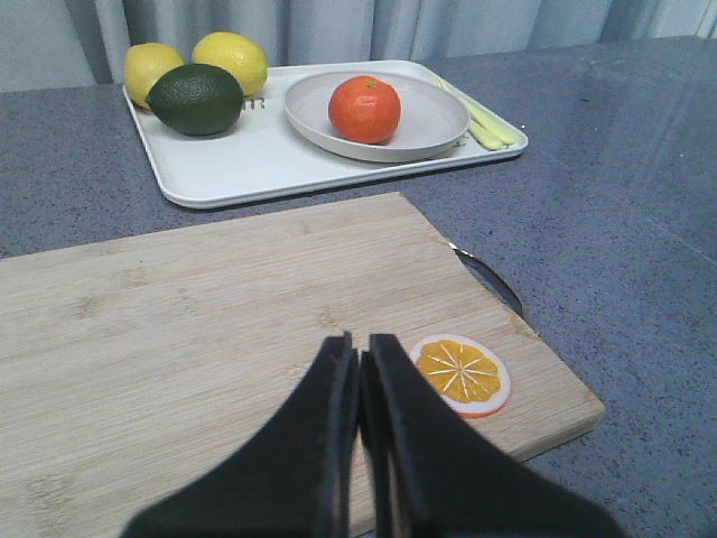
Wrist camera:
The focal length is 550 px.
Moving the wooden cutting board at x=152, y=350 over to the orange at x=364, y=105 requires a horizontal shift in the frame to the right.
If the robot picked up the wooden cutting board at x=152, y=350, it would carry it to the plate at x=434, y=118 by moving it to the right in the frame.
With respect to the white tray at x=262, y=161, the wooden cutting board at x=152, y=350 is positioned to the left in the frame.
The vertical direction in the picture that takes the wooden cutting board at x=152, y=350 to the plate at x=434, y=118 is up.
